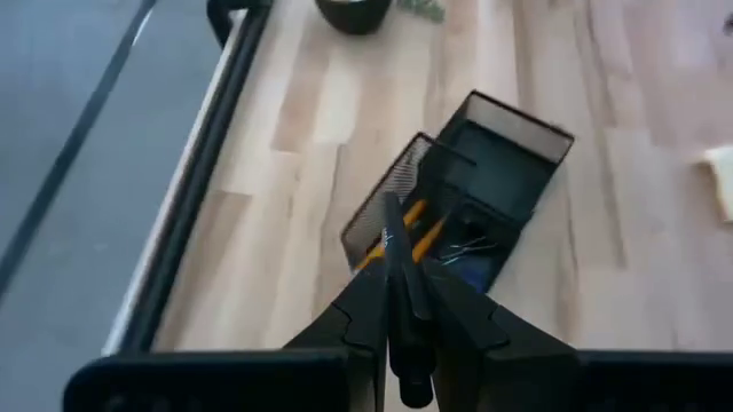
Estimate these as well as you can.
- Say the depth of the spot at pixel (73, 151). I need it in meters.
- roughly 1.481 metres
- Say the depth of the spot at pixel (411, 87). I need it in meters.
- roughly 0.435 metres
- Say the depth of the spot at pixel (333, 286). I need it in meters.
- roughly 0.345 metres
